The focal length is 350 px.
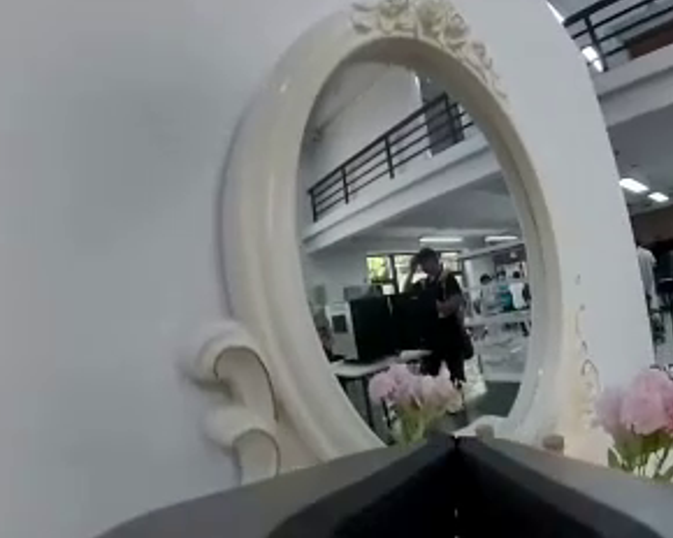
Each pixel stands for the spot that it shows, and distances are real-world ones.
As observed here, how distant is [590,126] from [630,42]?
273.3 centimetres

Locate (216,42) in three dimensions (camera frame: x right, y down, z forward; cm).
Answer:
(-12.3, -20.9, 31.0)

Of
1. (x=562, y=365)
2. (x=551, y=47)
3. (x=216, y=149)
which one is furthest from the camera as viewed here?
(x=551, y=47)

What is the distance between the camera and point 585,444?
48.0 cm

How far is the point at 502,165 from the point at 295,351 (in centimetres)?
48.3

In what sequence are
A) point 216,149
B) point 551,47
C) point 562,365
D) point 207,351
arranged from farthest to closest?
point 551,47 > point 562,365 > point 216,149 > point 207,351

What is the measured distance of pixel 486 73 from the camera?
475 mm

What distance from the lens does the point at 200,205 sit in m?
0.290

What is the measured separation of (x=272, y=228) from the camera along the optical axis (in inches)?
11.42

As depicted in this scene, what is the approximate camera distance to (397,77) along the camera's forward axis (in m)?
0.437

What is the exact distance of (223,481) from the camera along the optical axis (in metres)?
0.257

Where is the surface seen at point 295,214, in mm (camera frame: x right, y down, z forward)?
(-35, -46, 309)

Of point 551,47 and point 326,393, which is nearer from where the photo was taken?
point 326,393

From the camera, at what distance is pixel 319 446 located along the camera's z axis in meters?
0.272

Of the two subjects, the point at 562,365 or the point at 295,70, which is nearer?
the point at 295,70

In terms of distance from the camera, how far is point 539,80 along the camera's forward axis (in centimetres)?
66.7

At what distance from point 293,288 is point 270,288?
0.78 inches

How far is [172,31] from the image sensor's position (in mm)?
292

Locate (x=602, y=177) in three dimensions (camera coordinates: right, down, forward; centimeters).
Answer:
(77.6, -29.0, 82.9)

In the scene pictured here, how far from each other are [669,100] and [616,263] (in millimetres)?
2536

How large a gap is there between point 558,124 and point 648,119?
9.351ft

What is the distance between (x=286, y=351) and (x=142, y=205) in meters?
0.157

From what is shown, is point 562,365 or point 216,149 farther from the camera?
point 562,365
